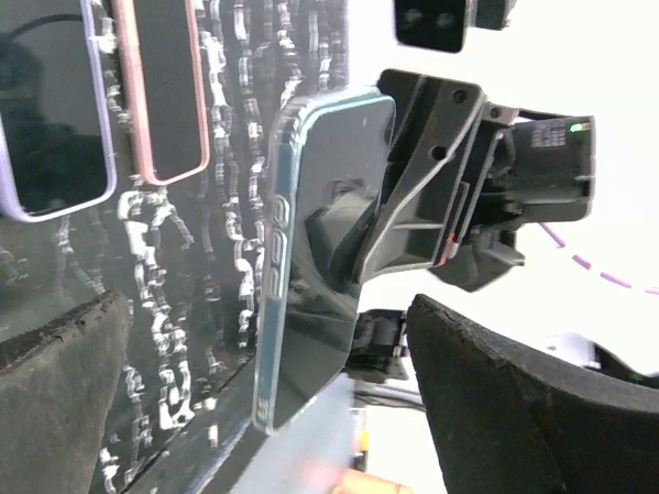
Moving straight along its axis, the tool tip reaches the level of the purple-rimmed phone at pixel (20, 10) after 161 mm.
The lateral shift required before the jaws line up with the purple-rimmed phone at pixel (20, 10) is 127 mm to the left.
